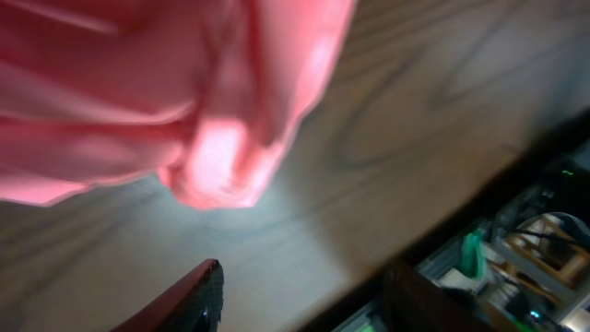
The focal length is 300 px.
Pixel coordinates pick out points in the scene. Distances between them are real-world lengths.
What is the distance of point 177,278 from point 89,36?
0.458 feet

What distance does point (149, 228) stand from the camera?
0.521 feet

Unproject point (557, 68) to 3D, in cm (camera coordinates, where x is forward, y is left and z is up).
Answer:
(29.1, -25.5, 9.6)

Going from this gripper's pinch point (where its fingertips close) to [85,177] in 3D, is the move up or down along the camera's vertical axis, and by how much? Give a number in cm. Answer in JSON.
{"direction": "up", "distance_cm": 3.0}

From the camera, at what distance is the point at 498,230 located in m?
0.346

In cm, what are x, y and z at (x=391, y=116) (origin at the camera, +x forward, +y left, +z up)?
(20.9, -6.5, 3.5)

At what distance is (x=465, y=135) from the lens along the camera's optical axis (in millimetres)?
266

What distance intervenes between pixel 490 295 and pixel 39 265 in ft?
1.517

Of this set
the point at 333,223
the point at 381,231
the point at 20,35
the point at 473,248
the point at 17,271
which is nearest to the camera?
the point at 20,35

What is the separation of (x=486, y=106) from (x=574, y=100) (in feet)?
0.589

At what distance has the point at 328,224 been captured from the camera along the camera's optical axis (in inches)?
9.12

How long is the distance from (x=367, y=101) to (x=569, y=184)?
305mm

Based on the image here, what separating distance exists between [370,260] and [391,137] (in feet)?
0.430

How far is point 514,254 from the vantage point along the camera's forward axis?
350mm

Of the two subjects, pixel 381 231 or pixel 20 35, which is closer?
pixel 20 35

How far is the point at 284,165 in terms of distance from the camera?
183 millimetres

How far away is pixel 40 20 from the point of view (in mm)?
98

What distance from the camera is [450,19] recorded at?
0.194 m

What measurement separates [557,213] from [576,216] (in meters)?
0.016

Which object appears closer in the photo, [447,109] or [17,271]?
[17,271]

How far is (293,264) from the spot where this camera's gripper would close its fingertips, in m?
0.144

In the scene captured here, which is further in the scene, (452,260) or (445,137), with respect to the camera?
(452,260)

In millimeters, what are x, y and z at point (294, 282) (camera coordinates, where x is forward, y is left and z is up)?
(245, 2, -95)

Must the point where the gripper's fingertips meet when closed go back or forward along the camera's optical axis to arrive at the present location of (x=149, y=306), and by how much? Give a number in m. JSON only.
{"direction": "back", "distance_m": 0.032}

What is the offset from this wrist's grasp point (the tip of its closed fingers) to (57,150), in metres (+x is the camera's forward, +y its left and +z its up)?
(0.001, 0.077, 0.039)

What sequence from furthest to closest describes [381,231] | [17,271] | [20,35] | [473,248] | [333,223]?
[473,248], [381,231], [333,223], [17,271], [20,35]

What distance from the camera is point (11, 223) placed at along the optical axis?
0.126m
